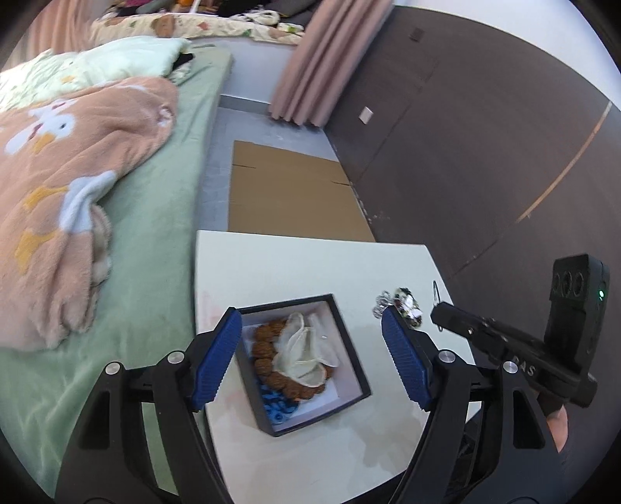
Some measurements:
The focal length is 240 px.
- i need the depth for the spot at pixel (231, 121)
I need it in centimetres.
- around 132.2 centimetres
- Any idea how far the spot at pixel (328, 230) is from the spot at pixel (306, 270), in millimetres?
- around 761 millimetres
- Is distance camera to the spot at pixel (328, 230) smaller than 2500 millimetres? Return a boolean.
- true
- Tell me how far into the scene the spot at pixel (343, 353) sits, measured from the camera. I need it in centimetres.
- around 22.8 centimetres
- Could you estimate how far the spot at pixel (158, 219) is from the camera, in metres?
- around 0.274 metres
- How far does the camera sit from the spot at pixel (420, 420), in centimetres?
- around 24.7 centimetres
